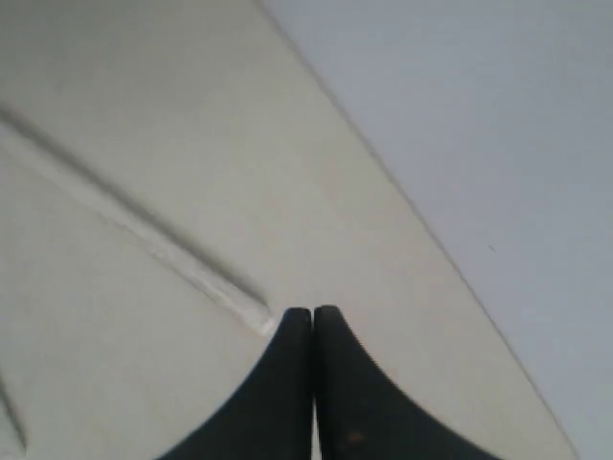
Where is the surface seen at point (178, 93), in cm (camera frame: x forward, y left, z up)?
(32.3, 8.6, 8.0)

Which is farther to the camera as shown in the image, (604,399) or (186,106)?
(186,106)

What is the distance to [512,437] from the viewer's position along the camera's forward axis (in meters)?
0.292

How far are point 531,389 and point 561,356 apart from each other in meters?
0.052

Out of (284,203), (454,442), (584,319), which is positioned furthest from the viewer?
(284,203)

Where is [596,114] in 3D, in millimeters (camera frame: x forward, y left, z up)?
(178, -109, 36)

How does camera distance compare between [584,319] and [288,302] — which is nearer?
[584,319]

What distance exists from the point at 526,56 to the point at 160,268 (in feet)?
0.708

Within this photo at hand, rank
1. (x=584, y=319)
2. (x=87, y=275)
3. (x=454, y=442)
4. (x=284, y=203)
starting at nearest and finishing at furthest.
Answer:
(x=454, y=442) → (x=584, y=319) → (x=87, y=275) → (x=284, y=203)

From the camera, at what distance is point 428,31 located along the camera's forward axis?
228mm

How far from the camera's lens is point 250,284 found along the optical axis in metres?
0.287

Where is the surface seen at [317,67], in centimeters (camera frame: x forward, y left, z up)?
(33.9, -0.9, 10.3)

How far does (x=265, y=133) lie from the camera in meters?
0.327

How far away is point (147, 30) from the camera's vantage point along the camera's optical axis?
335 millimetres

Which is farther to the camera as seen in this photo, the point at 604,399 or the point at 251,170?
the point at 251,170

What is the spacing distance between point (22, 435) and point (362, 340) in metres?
0.186

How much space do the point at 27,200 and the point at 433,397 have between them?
266 mm

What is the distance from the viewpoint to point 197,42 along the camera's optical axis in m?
0.342

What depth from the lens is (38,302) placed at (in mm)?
256

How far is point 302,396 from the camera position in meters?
0.078

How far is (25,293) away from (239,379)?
0.124m

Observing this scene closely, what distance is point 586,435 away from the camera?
0.905ft

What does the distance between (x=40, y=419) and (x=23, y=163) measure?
0.468ft
